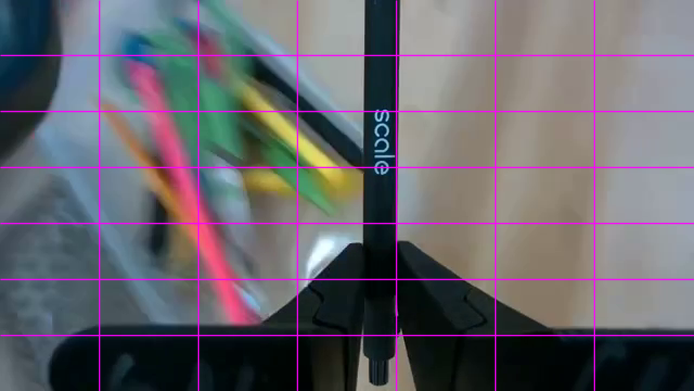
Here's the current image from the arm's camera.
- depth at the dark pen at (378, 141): 10 centimetres
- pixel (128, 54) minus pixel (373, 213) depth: 8 centimetres
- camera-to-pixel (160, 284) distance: 17 centimetres
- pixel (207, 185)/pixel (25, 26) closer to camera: pixel (207, 185)
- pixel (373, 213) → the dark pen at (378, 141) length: 2 centimetres
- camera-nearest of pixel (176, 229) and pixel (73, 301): pixel (176, 229)
